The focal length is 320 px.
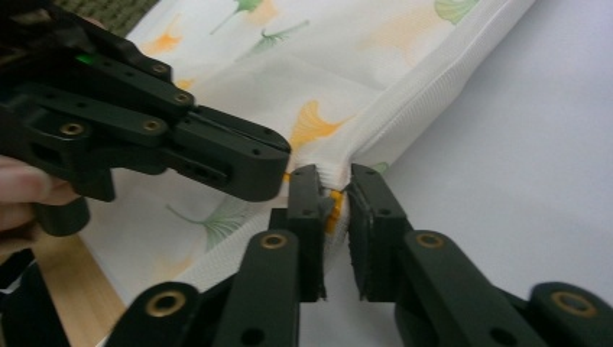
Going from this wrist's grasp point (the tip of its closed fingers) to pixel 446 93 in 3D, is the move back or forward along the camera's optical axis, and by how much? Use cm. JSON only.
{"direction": "forward", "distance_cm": 2.3}

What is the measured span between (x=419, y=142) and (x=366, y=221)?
100mm

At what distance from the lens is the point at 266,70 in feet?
0.72

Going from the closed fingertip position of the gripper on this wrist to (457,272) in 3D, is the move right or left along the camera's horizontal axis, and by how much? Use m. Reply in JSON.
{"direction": "right", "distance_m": 0.019}

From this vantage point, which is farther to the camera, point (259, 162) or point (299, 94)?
point (299, 94)

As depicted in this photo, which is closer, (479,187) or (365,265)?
(365,265)

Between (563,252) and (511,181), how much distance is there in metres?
0.03

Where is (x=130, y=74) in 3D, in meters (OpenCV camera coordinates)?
(-0.070, -0.039, 0.124)

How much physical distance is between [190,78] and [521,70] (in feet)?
0.75

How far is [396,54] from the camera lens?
0.18m

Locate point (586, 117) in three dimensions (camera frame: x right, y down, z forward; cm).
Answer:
(12.0, -2.3, 13.3)

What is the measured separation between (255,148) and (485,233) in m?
0.10

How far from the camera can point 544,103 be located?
0.469ft

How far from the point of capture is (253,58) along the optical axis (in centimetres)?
23.3

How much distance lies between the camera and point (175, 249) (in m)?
0.18

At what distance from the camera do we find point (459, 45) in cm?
13.8

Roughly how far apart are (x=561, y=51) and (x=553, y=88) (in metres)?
0.02

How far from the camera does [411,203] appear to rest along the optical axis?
0.490 feet

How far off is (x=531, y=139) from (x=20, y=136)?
194 millimetres

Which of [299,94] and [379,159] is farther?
[299,94]

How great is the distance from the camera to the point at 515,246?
124 mm

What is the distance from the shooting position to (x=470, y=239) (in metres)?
0.13

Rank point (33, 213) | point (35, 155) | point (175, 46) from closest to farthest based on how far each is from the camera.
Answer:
1. point (35, 155)
2. point (33, 213)
3. point (175, 46)

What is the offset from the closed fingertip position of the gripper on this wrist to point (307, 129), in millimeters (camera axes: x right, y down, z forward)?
(-8, -31, 65)

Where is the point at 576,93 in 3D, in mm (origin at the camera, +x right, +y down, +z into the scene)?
(121, -36, 139)

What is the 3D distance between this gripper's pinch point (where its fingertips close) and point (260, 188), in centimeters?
2.7

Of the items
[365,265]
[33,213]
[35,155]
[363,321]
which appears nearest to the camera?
[365,265]
